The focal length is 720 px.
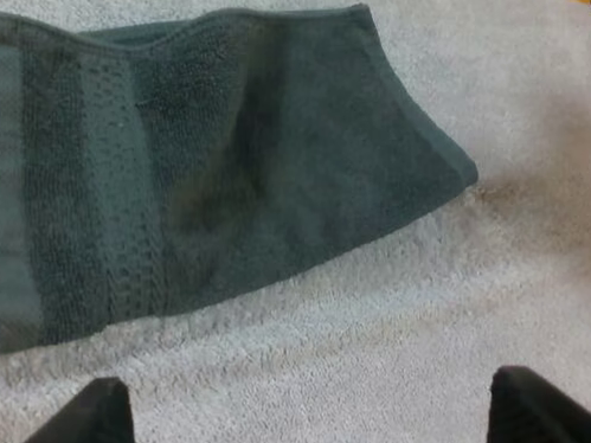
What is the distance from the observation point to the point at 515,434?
92mm

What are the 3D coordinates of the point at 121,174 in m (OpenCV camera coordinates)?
(-0.076, -0.020, 0.313)

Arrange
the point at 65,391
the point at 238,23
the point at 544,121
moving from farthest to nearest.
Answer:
the point at 544,121 > the point at 238,23 > the point at 65,391

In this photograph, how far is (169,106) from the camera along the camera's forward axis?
0.337 m

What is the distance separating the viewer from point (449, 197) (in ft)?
1.396

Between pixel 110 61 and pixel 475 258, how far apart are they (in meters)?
0.244

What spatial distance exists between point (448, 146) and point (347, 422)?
179 millimetres

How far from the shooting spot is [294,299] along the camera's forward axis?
35.4 cm

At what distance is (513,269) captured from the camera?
18.09 inches

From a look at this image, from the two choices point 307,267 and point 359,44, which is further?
point 359,44

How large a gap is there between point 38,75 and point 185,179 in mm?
76

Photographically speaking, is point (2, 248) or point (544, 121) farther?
point (544, 121)

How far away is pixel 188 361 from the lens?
31.0 cm

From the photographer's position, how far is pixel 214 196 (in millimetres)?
340

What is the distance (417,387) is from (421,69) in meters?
0.206

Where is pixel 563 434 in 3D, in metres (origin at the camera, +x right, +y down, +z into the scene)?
(0.030, 0.024, 0.081)

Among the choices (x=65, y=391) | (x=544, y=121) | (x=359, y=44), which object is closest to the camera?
(x=65, y=391)

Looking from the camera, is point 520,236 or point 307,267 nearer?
point 307,267

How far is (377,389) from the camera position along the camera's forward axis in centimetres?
36.6

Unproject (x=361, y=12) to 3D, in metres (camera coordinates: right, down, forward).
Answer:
(0.040, -0.125, 0.438)

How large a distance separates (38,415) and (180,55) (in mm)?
172

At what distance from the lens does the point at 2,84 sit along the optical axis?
0.968 ft

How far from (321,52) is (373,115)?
47 mm
